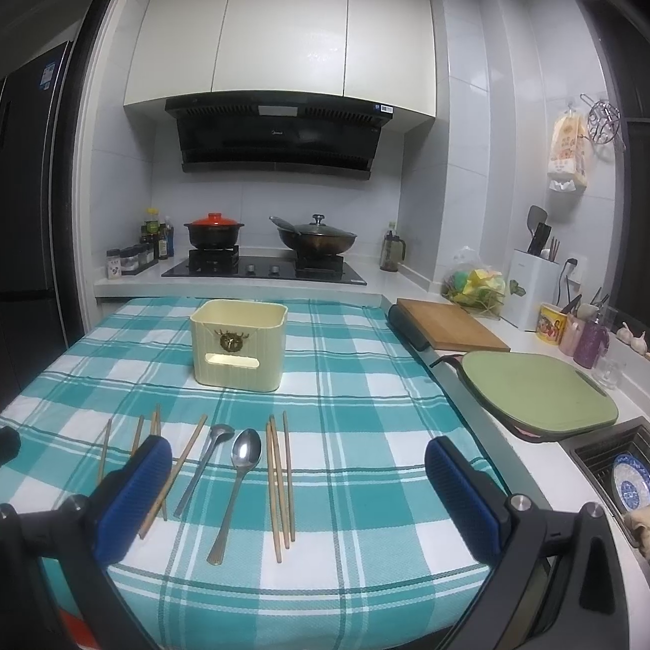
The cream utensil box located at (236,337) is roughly 16 cm across.
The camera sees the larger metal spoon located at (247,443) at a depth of 39 cm.
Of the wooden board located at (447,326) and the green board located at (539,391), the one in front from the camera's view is the green board.
